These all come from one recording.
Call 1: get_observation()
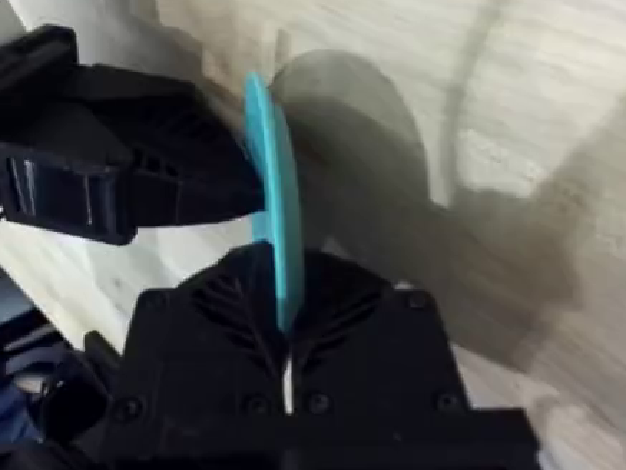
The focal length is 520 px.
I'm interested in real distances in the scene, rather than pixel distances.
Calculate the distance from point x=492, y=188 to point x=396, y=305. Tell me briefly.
roughly 6.0 cm

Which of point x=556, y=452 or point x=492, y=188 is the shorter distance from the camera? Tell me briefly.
point x=492, y=188

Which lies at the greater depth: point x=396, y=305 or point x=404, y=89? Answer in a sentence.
Point x=404, y=89 is farther.

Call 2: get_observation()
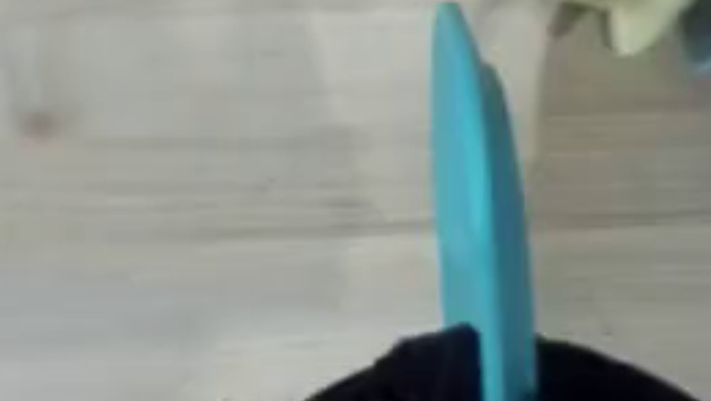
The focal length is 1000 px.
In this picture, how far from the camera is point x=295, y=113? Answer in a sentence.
It's about 42.0 cm away.

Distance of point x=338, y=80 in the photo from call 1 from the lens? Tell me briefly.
Looks like 20.0 cm.

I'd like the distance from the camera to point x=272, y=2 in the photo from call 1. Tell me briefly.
Around 20.4 cm.

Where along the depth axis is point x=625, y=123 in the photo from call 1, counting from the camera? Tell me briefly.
Looks like 14.9 cm.

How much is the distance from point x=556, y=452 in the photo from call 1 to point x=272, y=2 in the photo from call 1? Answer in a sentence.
My estimate is 20.6 cm.

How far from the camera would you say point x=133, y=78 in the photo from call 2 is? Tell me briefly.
Roughly 42.8 cm.

